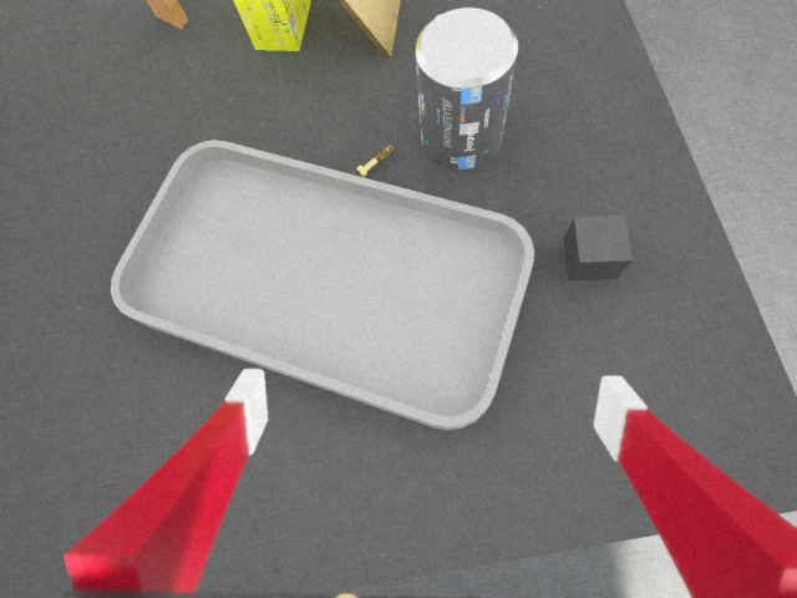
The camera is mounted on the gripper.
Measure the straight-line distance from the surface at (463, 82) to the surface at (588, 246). 15.1 cm
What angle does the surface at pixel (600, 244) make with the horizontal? 0 deg
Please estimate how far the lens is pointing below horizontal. 70 deg
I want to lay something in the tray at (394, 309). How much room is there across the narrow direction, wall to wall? 16.2 cm
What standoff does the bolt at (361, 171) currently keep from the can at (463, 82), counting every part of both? 2.7 cm
